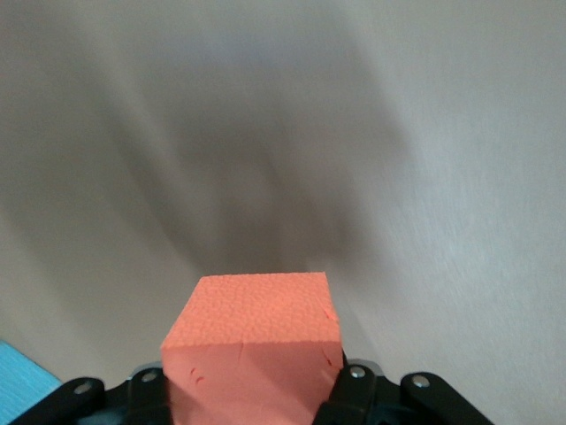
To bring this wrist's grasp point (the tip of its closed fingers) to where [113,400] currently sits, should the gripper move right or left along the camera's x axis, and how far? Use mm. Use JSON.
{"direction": "left", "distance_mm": 43}

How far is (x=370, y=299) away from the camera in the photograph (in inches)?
7.63

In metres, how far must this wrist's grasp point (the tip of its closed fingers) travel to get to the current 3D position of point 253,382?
0.05

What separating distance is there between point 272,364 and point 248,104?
0.13 meters

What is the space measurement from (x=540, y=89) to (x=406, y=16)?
0.07 metres

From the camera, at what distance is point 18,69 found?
21.2 cm

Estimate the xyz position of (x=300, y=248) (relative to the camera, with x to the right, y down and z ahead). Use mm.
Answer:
(9, 20, 196)

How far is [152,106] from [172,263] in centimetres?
9.5

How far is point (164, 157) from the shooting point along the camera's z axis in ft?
0.67

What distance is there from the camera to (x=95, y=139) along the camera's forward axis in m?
0.21

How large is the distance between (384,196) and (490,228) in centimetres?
5.6

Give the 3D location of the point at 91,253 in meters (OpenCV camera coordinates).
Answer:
(-0.129, 0.026, 0.226)

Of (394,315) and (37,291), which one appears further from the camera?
(37,291)

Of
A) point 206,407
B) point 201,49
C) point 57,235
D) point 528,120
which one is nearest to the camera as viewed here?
point 206,407

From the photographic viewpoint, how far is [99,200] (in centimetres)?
21.7

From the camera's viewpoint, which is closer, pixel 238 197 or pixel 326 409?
pixel 326 409

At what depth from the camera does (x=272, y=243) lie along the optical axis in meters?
0.20

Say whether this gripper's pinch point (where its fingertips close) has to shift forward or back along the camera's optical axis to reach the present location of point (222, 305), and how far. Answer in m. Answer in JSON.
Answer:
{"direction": "back", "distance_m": 0.028}

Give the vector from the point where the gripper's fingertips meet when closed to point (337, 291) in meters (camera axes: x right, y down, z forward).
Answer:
(0.041, -0.015, 0.033)

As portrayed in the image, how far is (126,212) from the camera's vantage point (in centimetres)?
21.5

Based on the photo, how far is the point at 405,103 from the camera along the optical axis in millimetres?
171

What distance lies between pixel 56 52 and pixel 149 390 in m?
0.20

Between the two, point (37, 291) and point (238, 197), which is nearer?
point (238, 197)

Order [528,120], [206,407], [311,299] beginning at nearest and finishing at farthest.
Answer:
[206,407] → [311,299] → [528,120]

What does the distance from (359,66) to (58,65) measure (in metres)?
0.18

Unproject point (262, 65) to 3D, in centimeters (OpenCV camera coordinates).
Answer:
(-1.2, -7.9, 18.2)

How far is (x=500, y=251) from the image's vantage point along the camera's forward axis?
0.574 feet
